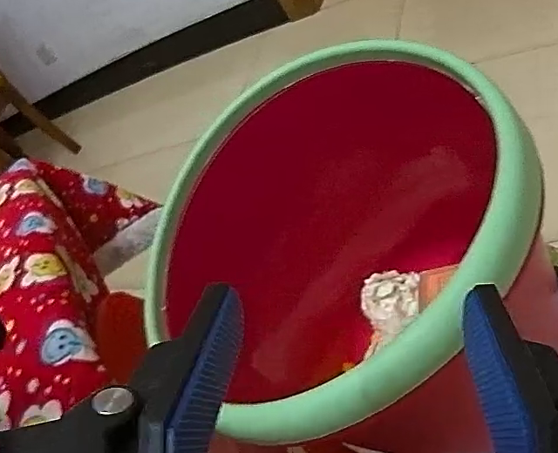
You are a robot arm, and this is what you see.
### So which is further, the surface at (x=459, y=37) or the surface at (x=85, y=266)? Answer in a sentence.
The surface at (x=459, y=37) is the more distant one.

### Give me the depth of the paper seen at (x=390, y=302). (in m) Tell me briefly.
0.461 metres from the camera.

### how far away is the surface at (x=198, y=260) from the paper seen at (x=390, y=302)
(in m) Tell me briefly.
Best guess: 0.180 metres.

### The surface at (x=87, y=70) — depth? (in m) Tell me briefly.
Estimated at 2.138 metres.

